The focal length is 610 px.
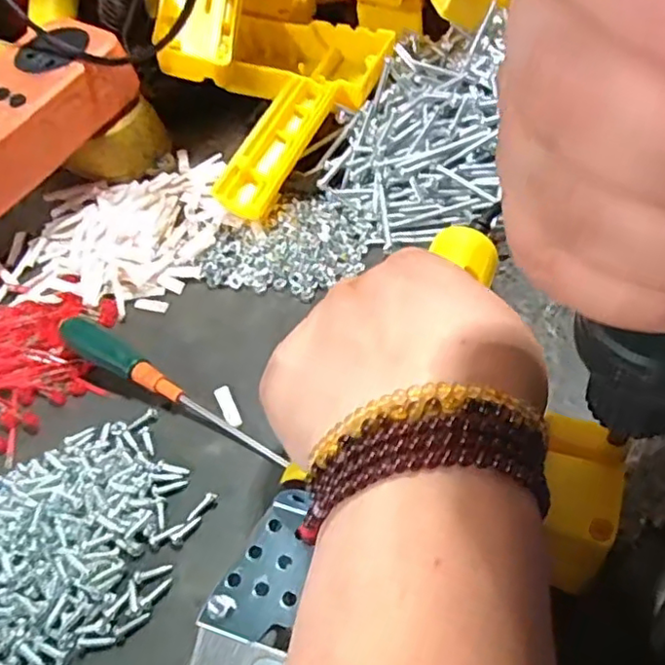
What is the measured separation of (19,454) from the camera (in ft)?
0.956

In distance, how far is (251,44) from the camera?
1.464 ft

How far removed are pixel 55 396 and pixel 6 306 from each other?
7.2 centimetres

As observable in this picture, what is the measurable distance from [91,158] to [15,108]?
2.02 inches

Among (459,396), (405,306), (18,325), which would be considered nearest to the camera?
(459,396)

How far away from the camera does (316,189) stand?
0.367 m

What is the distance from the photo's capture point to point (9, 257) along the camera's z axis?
0.393m

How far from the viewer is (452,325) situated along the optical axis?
177 mm

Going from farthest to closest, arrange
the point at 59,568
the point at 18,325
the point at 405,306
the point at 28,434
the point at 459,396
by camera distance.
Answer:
the point at 18,325 > the point at 28,434 > the point at 59,568 > the point at 405,306 > the point at 459,396

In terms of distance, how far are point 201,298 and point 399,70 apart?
17.6 centimetres

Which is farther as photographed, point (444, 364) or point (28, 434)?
point (28, 434)

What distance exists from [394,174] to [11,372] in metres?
0.219

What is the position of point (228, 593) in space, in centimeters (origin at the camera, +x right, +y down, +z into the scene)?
(-3.3, 8.5, 19.7)

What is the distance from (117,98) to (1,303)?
13.4 cm

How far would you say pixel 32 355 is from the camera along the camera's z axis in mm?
321

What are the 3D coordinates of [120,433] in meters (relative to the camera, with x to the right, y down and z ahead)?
(-0.093, 0.047, 0.286)

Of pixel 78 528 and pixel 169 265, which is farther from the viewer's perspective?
pixel 169 265

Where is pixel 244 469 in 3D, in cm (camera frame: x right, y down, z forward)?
(-3.6, 5.9, 26.1)

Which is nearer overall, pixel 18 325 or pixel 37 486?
pixel 37 486

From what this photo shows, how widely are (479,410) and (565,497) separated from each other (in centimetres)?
5.5

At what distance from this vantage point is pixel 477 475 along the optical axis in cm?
13.6

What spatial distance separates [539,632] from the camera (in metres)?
0.124

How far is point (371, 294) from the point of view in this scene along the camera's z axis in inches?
8.03
